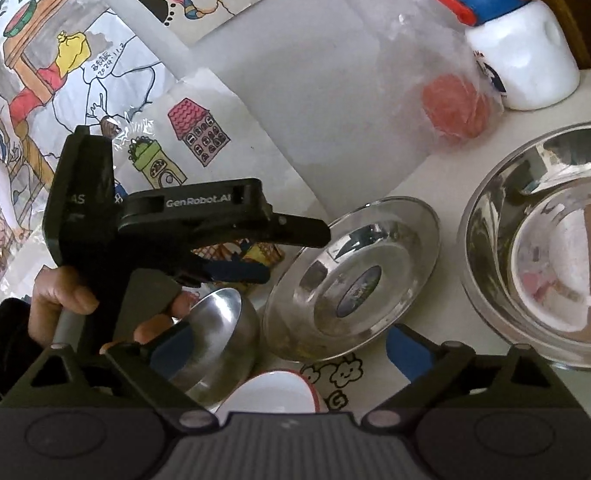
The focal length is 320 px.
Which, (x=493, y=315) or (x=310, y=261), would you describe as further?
(x=310, y=261)

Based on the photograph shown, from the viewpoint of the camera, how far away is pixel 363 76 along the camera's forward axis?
11.56 inches

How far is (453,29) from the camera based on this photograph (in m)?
0.245

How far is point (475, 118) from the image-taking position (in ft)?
0.831

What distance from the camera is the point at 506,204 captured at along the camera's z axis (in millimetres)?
160

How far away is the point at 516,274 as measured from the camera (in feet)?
0.423

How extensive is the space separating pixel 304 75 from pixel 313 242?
18.2 centimetres

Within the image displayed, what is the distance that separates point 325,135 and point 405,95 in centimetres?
9.5

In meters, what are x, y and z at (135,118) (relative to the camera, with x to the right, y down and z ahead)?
(-0.147, -0.113, 0.254)

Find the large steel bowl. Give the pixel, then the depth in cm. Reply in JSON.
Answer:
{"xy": [554, 251], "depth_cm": 12.9}

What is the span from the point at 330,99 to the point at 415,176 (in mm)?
117

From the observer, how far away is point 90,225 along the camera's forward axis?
152 mm

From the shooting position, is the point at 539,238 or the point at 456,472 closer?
the point at 456,472

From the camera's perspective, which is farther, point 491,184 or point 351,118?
point 351,118

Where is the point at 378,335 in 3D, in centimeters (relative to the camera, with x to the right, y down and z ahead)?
(5.1, 5.8, 18.4)

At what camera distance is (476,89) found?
248 mm

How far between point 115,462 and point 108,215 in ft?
0.499

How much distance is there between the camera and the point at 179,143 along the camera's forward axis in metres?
0.271
